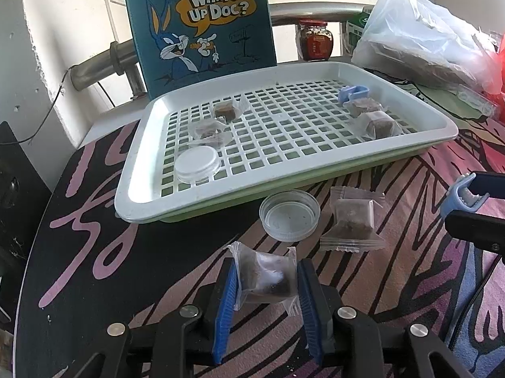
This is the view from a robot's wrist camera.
If you set aside whichever of the white lid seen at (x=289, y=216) and the red-labelled jar is farther from the camera, is the white lid what remains?

Yes.

Using the usual image convention with the origin at the top-left corner, which has a smaller row index: the white lid or the red-labelled jar?

The red-labelled jar.

